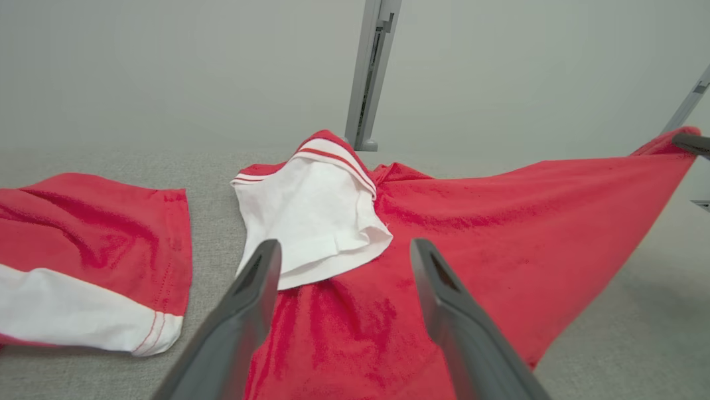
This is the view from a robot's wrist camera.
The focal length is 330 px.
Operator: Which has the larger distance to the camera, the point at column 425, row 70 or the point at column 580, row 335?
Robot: I'd go with the point at column 425, row 70.
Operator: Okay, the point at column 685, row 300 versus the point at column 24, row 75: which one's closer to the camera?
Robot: The point at column 685, row 300 is closest.
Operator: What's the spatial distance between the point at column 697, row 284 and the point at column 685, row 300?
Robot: Around 48mm, point to point.
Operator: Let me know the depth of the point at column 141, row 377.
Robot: Depth: 159mm.
